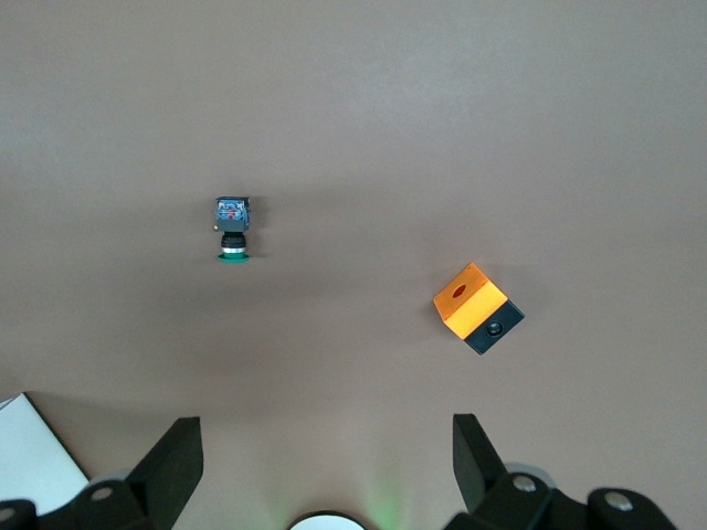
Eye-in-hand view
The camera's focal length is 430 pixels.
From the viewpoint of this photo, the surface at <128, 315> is 568 millimetres away.
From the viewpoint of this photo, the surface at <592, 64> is 480 millimetres away.
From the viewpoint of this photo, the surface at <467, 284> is 515 millimetres away.
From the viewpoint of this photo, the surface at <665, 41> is 473 millimetres away.
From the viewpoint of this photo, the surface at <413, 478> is 655 millimetres away.
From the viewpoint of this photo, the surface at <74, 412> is 610 millimetres away.
